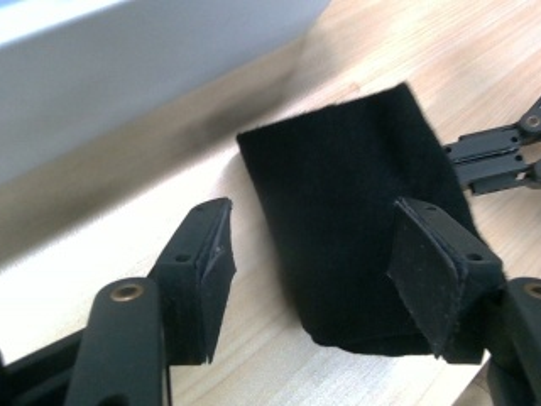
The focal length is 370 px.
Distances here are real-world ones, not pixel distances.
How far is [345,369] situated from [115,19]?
15.6cm

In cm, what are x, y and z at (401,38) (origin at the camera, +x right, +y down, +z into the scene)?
(7.5, -9.5, 20.8)

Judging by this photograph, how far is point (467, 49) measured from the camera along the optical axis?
223 millimetres

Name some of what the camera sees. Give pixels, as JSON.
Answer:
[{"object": "black sock", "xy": [354, 229]}]

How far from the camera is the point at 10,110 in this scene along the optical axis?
0.09 meters

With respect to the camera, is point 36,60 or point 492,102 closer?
point 36,60

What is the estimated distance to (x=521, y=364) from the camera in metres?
0.06

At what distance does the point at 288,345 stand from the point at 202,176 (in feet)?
0.27

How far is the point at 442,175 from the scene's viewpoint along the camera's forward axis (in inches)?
4.95

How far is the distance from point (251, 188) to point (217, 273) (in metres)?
0.09

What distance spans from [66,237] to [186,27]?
0.09 meters

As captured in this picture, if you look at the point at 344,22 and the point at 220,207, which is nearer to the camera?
the point at 220,207

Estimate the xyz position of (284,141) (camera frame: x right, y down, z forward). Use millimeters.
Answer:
(6, -24, 142)

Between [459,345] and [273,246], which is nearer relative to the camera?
[459,345]

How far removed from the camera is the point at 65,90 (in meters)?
0.10

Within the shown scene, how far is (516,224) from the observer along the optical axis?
20.5 centimetres

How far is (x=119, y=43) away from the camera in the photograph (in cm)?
9.1

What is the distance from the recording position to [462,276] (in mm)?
67
